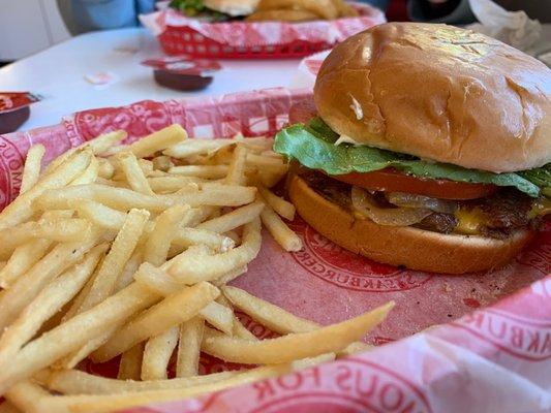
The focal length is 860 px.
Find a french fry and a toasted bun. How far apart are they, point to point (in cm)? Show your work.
French fry: at (295, 341), depth ≈ 33.6 cm
Toasted bun: at (402, 237), depth ≈ 42.2 cm
Difference in the image plane ≈ 6.6 cm
Depth difference = 42.2 - 33.6 = 8.6 cm
Straight-line distance = √(difference in the image plane² + depth difference²) = √(6.6² + 8.6²) = 10.8 cm
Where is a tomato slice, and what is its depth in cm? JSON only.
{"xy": [416, 185], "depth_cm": 41.1}
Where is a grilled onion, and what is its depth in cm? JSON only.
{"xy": [386, 213], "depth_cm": 42.3}
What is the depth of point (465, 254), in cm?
42.2
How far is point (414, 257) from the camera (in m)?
0.427
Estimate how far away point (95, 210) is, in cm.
36.6
